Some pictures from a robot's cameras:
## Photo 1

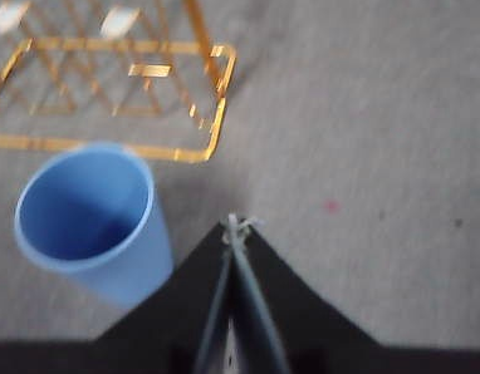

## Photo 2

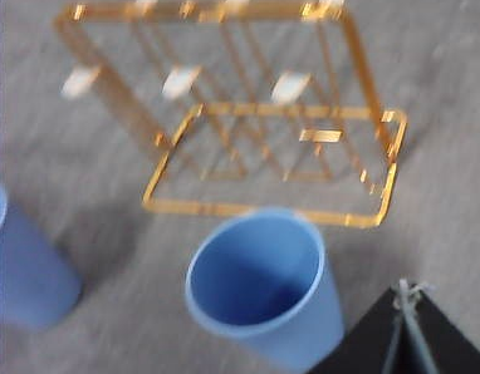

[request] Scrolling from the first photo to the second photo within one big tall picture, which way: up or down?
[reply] up
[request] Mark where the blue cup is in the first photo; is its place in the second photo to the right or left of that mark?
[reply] right
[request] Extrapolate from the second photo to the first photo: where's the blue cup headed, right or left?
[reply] left
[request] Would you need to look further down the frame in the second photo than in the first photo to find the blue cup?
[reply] yes
